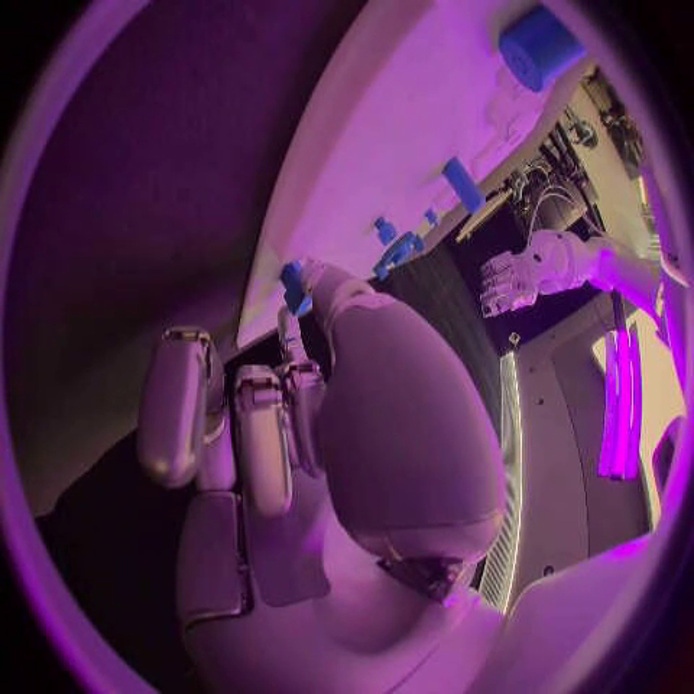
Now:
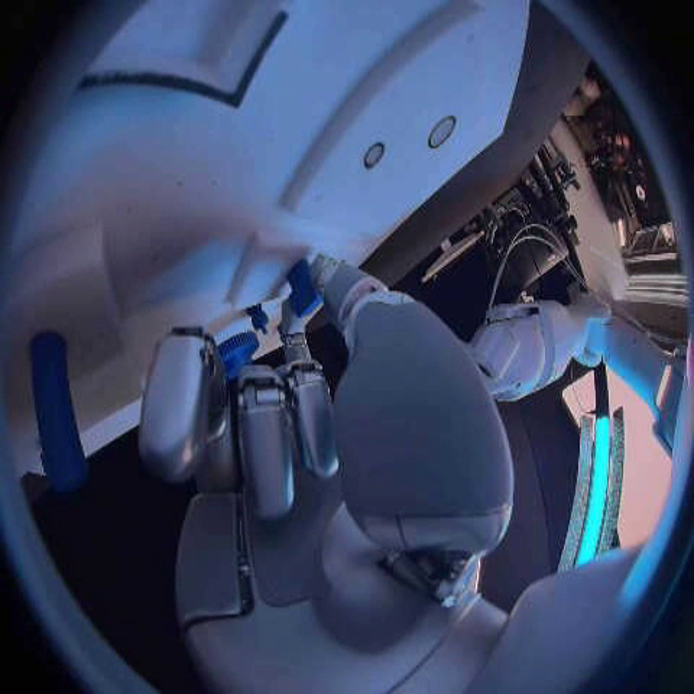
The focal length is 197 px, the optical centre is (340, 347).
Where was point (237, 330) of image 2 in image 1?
[412, 228]
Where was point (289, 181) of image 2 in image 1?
[478, 155]
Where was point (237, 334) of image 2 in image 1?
[410, 231]
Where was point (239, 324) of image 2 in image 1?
[416, 223]
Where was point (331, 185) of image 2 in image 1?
[485, 159]
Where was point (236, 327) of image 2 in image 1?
[415, 224]
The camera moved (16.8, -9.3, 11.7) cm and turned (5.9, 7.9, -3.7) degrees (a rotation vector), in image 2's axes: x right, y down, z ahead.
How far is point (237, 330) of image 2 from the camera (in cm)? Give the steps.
In image 1: (412, 228)
Lens distortion: too large to triangulate
Depth ~ 16.3 cm
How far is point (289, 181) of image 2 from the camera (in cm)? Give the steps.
In image 1: (478, 155)
Lens distortion: too large to triangulate
Depth ~ 7.1 cm
